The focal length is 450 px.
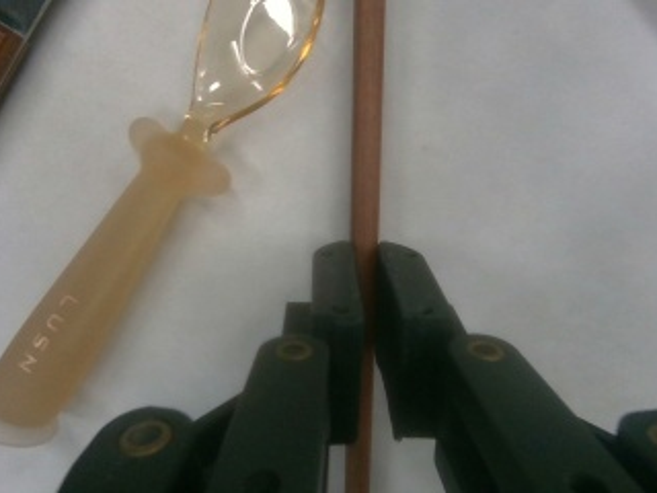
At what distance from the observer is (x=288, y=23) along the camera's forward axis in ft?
0.364

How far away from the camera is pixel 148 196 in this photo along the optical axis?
10.2 cm

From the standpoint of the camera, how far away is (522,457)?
0.155ft

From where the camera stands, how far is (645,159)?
11.5cm

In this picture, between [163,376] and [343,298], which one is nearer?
[343,298]

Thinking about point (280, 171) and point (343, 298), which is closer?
point (343, 298)

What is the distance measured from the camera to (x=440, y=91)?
114 mm

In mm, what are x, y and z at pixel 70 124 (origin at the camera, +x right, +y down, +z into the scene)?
(-66, -31, 112)

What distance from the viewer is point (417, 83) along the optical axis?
4.49 inches

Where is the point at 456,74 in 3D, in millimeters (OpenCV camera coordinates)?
(33, -44, 114)

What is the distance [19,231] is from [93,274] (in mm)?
31

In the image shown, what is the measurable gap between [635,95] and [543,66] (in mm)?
25

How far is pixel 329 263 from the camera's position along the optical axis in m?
0.086

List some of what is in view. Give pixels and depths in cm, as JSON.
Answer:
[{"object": "chopstick", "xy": [366, 124], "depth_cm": 9.3}, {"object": "translucent amber spoon", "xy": [136, 216], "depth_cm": 10.2}]

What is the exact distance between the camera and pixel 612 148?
11.5 centimetres
